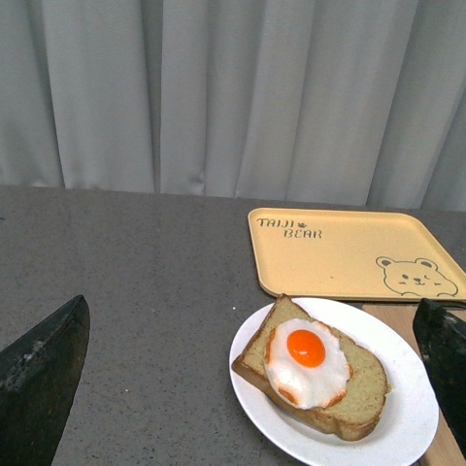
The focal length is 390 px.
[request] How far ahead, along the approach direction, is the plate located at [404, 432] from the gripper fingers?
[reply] around 13.4 cm
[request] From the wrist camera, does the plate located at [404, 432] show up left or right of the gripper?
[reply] right
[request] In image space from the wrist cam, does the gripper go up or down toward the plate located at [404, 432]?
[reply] down
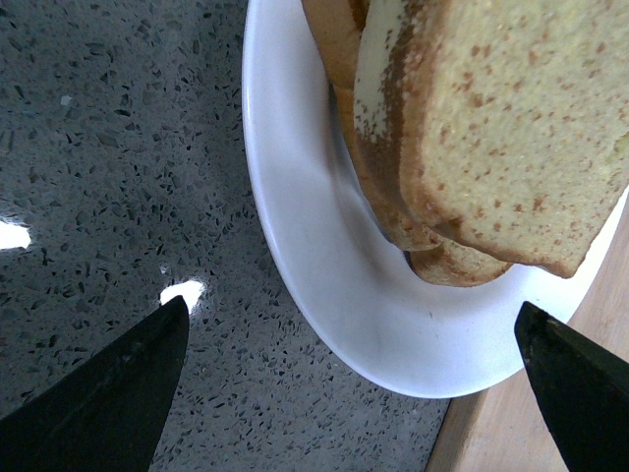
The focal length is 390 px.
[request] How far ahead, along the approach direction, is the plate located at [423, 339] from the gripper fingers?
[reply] around 2.6 cm
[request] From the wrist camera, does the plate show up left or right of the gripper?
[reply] right
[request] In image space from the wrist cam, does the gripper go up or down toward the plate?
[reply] down
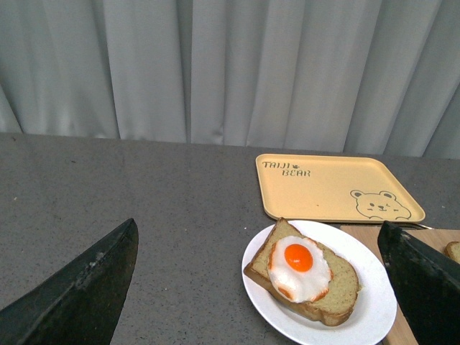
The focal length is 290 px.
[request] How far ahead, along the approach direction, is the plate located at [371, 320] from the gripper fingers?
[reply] around 13.4 cm
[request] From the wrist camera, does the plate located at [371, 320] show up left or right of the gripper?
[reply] right
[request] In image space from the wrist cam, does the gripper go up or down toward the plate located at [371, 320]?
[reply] down
